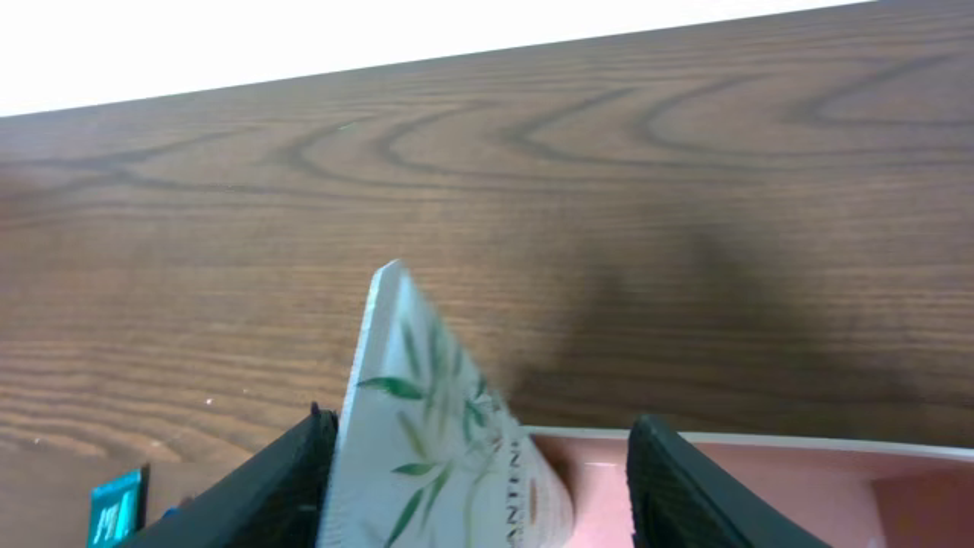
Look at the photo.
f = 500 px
**The green packet seen at <113, 519>, left or right of the fingertips, and how much? (Unit: cm)**
left by 22.3

**The green packet seen at <113, 519>: how far in front of the fingers, along the direction the hand points? (Unit: cm) Number only.**
13.2

